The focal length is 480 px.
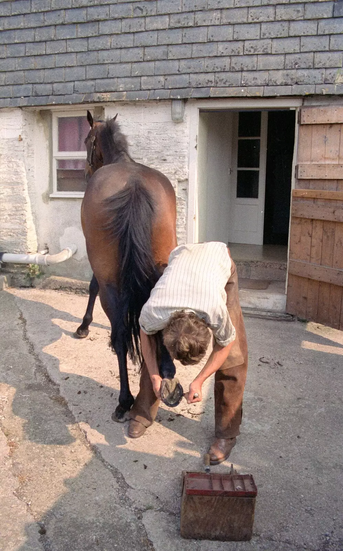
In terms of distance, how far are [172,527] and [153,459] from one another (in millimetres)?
571

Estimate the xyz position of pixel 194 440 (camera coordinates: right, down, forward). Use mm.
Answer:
(147, 1053, 3037)

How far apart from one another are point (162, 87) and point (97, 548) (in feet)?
15.7

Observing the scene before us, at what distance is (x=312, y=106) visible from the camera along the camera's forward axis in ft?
16.3

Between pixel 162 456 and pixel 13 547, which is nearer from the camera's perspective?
pixel 13 547

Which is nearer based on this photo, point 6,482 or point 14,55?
point 6,482

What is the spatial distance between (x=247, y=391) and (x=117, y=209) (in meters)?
1.75

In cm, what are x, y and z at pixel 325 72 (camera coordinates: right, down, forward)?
(158, -207, 486)

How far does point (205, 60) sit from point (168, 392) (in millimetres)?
4167

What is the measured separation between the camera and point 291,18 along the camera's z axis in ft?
16.2

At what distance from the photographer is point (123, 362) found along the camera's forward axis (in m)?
3.18

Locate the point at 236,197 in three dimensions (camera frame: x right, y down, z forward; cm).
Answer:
(109, -131, 795)

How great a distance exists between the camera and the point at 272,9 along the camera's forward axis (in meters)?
4.98

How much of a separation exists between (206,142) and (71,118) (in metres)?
1.90

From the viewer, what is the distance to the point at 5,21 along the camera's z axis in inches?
245

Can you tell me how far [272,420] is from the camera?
329 centimetres

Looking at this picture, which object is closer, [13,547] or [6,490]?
[13,547]

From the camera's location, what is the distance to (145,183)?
3230mm

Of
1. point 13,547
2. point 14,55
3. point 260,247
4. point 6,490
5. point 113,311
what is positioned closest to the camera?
point 13,547

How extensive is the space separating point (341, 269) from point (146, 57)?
3281 millimetres

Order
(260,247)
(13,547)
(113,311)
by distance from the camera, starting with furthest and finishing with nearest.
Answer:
1. (260,247)
2. (113,311)
3. (13,547)

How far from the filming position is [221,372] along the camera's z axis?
9.16 feet

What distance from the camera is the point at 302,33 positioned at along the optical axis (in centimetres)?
491
